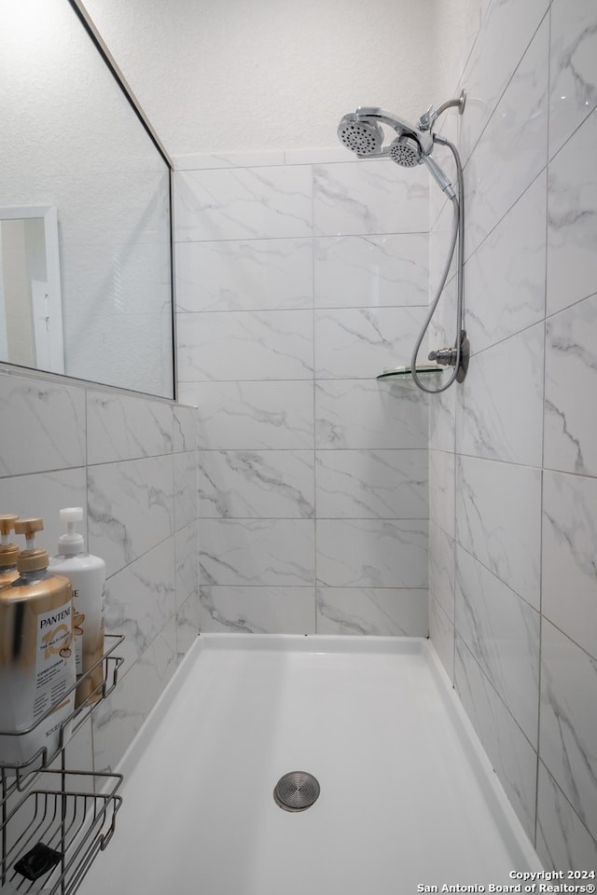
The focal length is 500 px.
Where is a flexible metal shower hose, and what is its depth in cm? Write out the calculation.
Position in the image: (444, 277)
Opposite edges: (433, 392), (455, 146)
Apparent span = √((455 − 433)² + (392 − 146)²) = 247 px
Actual span ≈ 62.9 cm
Distance from the camera = focal length × actual span ÷ apparent span = 500 × 62.9 ÷ 247 = 127.3 cm
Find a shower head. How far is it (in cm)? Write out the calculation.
Position in the image: (399, 148)
Opposite edges: (342, 117), (455, 194)
Apparent span = √((455 − 342)² + (194 − 117)²) = 137 px
Actual span ≈ 33.8 cm
Distance from the camera = focal length × actual span ÷ apparent span = 500 × 33.8 ÷ 137 = 123.4 cm
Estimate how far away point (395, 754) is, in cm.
125.1
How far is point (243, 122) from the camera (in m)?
1.746
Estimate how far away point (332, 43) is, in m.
1.730
